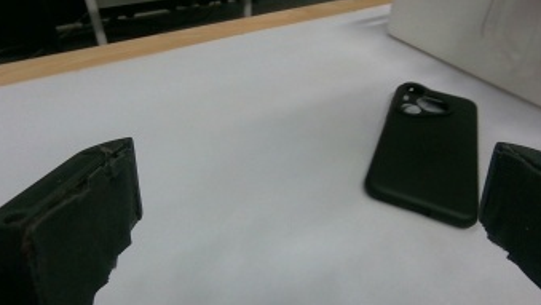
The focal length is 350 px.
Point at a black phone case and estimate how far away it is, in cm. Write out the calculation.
Position in the image: (422, 174)
Edges: (382, 135), (475, 167)
Span in the image = √((475 - 382)² + (167 - 135)²) = 98 px
True span ≈ 7.3 cm
Depth = focal length · true span / span in the image = 350 · 7.3 / 98 = 26.1 cm
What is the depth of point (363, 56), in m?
0.42
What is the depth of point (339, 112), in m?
0.33
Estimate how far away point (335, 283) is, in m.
0.20
